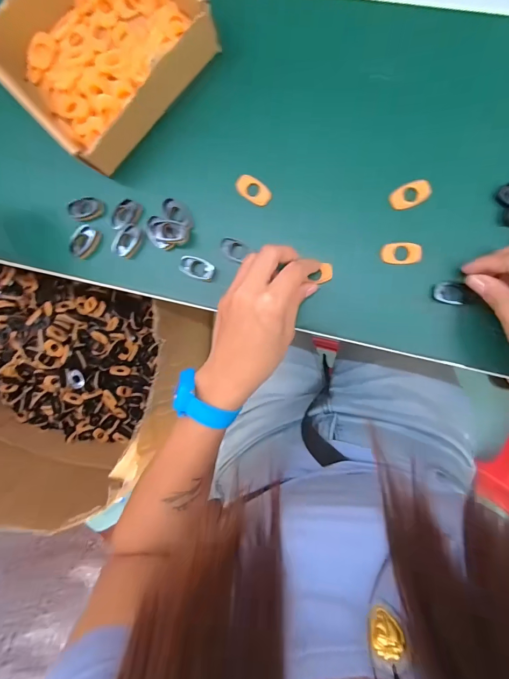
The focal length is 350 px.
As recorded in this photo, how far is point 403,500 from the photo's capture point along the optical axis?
21.9 centimetres

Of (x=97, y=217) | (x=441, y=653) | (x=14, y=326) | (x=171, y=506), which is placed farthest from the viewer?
(x=14, y=326)

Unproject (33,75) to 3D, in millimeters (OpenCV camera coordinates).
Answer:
(-215, -257, 343)

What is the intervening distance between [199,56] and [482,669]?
44.6cm

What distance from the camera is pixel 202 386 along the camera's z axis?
0.298 metres

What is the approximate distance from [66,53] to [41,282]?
1.234ft

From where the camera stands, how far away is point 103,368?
62.2 cm

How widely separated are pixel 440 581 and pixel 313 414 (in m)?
0.269

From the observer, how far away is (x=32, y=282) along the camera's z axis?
604 millimetres

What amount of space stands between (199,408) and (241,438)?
0.193 metres

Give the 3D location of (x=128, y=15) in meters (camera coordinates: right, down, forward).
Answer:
(-0.119, -0.305, 0.332)

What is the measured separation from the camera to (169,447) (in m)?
0.317

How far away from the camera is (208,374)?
29.9cm

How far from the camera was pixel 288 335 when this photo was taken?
293 millimetres

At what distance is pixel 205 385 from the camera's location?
297 mm

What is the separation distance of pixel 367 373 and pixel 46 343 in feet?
1.684

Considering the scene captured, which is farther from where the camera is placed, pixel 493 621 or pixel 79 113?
pixel 79 113

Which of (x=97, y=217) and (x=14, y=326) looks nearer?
(x=97, y=217)

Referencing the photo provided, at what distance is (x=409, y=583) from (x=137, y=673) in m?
0.139

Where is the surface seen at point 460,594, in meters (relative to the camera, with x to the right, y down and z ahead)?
(0.102, 0.127, 0.175)

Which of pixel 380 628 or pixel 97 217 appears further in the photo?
pixel 97 217

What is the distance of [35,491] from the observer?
55.5 centimetres

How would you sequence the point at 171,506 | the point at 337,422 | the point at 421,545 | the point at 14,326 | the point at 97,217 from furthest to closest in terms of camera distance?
1. the point at 14,326
2. the point at 337,422
3. the point at 97,217
4. the point at 171,506
5. the point at 421,545
